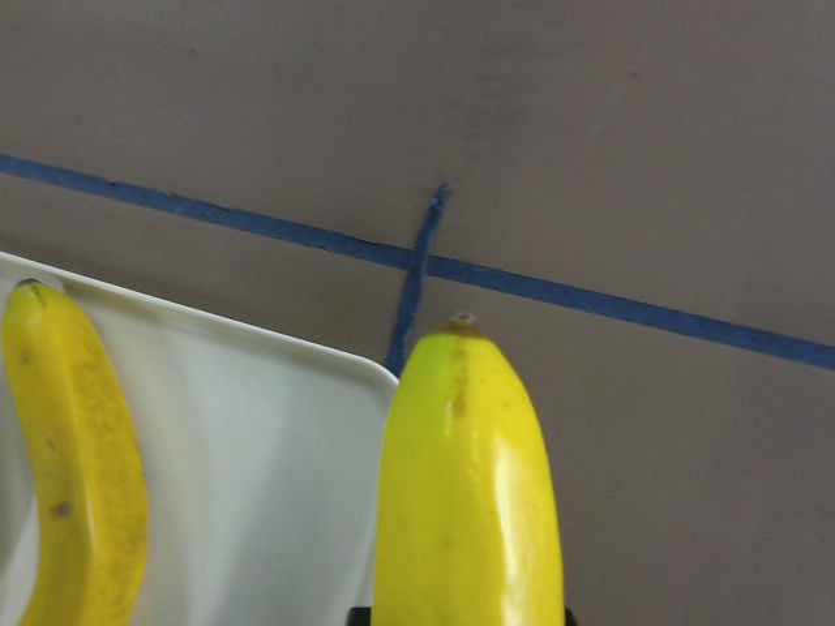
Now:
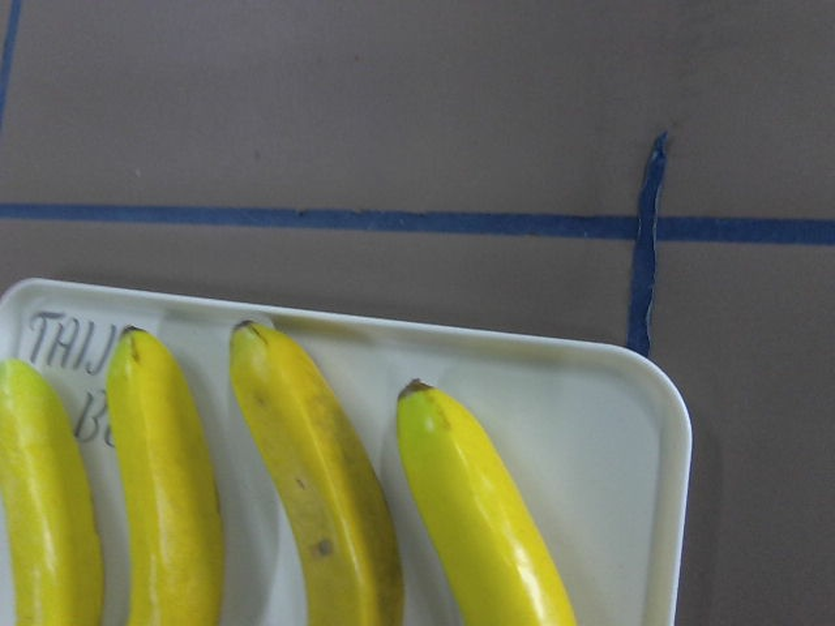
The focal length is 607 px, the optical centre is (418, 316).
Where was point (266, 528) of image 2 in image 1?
[19, 487]
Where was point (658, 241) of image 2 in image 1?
[426, 276]
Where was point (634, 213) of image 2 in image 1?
[411, 247]
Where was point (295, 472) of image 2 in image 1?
[48, 434]
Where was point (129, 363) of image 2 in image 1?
out of view
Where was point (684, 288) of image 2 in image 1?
[438, 319]
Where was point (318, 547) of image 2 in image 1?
[58, 508]
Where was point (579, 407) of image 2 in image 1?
[333, 409]
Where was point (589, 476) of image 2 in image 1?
[329, 471]
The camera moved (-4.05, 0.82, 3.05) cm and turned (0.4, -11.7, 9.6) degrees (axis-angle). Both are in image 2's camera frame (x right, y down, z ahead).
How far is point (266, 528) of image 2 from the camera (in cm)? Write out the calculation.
In image 1: (19, 487)
Lens distortion: small
Corrected for the turn = (19, 487) rotated by (-0.4, 11.7, -9.6) degrees = (206, 523)
Shift in x = 206 - 266 = -60 px
Pixels from centre = 206 - 418 = -212 px
Depth = (focal length · move right - pixels from centre · move ahead) / shift = (607 · (-4.05) - (-212) · 3.05) / (-60) = (-2458.35 - (-646.6)) / (-60) = -1811.75 / (-60) = 30.2 cm
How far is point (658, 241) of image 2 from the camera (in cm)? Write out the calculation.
In image 1: (426, 276)
Lens distortion: small
Corrected for the turn = (426, 276) rotated by (-0.4, 11.7, -9.6) degrees = (545, 268)
Shift in x = 545 - 658 = -113 px
Pixels from centre = 545 - 418 = 127 px
Depth = (focal length · move right - pixels from centre · move ahead) / shift = (607 · (-4.05) - 127 · 3.05) / (-113) = (-2458.35 - 387.35) / (-113) = -2845.7 / (-113) = 25.2 cm
